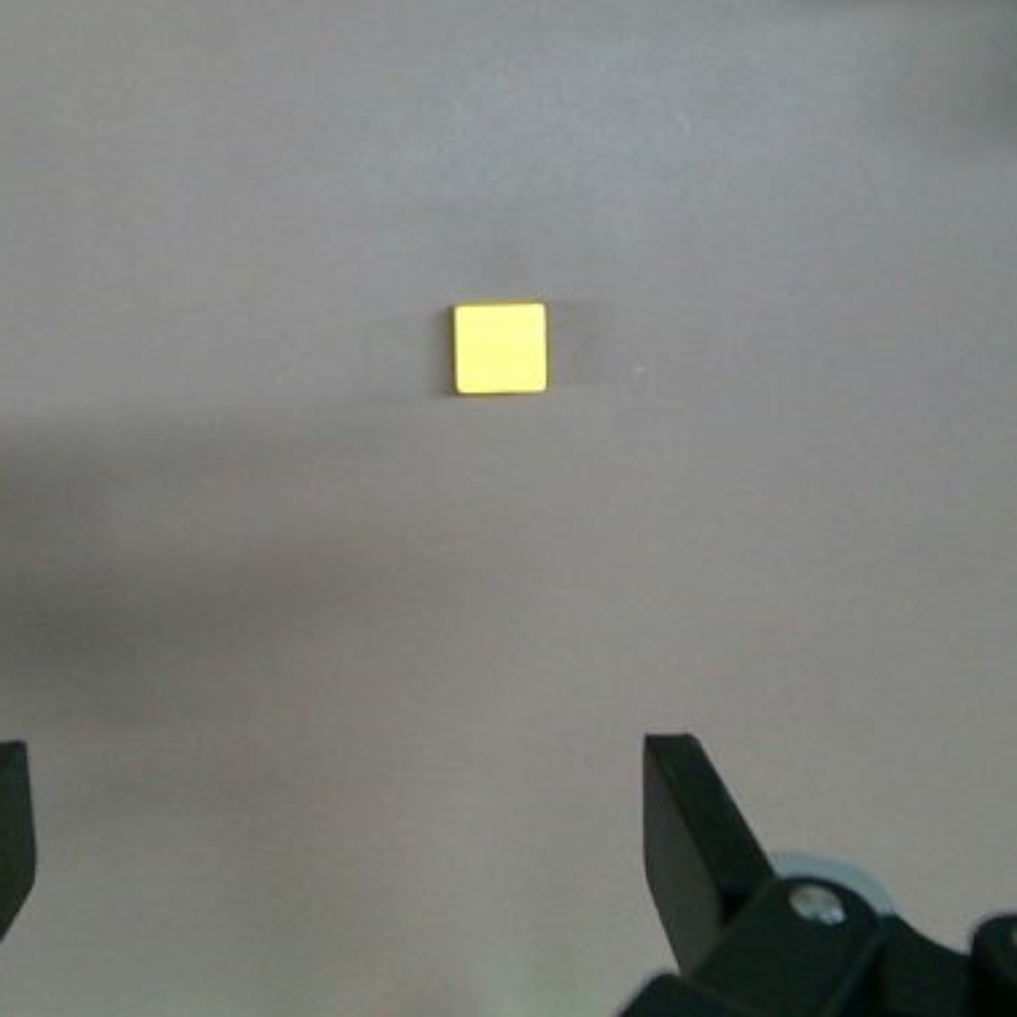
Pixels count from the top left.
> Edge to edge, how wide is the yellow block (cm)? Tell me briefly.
I'd put it at 5.1 centimetres.
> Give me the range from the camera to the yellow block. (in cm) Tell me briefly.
It's roughly 60.3 centimetres from the lens.
